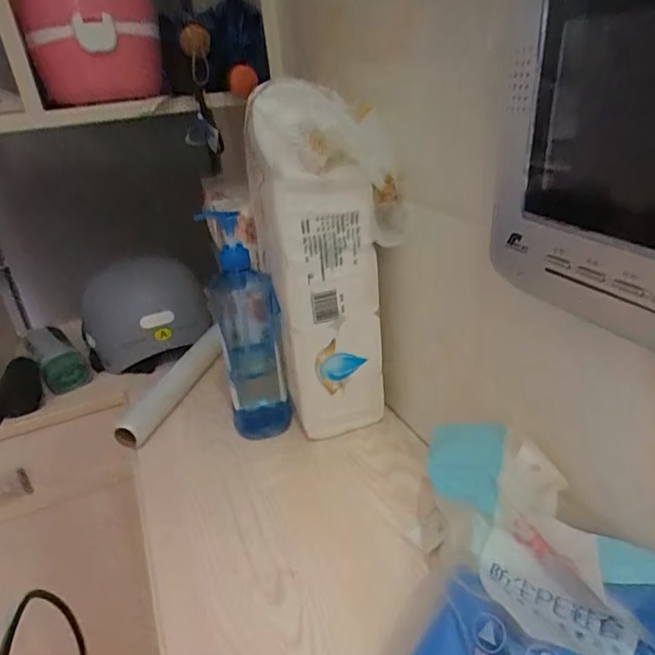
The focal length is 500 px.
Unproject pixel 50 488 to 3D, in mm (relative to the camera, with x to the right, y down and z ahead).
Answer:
(-438, 255, 787)

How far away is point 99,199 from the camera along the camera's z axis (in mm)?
1124

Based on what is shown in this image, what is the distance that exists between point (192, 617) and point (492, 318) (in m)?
0.453

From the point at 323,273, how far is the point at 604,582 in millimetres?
353

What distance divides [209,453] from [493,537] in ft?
1.234

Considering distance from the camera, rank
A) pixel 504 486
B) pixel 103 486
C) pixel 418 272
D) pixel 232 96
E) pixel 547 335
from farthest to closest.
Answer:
pixel 103 486
pixel 232 96
pixel 547 335
pixel 418 272
pixel 504 486

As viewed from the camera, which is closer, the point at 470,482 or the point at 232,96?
the point at 470,482

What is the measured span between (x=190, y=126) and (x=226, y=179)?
0.233 m

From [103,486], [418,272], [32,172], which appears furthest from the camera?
[32,172]

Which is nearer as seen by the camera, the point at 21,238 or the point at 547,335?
the point at 547,335

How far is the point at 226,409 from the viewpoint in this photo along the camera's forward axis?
0.697 m

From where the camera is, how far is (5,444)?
0.747m

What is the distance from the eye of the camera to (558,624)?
33.0cm

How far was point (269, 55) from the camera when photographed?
0.768 meters

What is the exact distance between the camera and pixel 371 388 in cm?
60.7

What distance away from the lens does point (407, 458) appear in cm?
58.6

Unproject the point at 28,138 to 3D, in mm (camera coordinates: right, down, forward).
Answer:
(-664, -419, 1103)

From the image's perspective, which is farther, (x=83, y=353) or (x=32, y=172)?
(x=32, y=172)

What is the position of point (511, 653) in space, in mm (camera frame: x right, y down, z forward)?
(108, 192, 293)

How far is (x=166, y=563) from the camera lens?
48.2 centimetres

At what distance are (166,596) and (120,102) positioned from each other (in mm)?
596

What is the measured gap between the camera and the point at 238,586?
0.459m

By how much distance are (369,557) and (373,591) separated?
0.036 m
